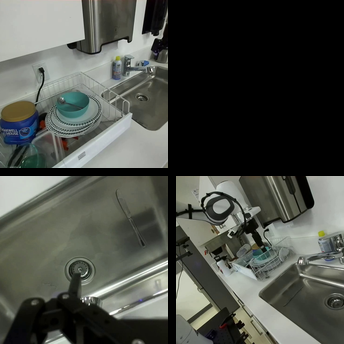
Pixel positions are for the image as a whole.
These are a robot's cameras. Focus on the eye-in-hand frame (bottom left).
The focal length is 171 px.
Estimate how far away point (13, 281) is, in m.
0.656
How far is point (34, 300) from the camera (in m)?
0.109
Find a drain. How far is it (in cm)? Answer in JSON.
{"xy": [80, 269], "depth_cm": 65.5}
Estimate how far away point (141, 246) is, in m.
0.624
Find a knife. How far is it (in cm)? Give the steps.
Position in the image: (131, 219)
Edge pixels: (116, 190), (144, 247)
Size in pixels = √((144 - 116)² + (247 - 190)²) = 64 px
True size ≈ 22.2 cm
Depth = focal length · true size / size in pixels = 171 · 22.2 / 64 = 59.3 cm
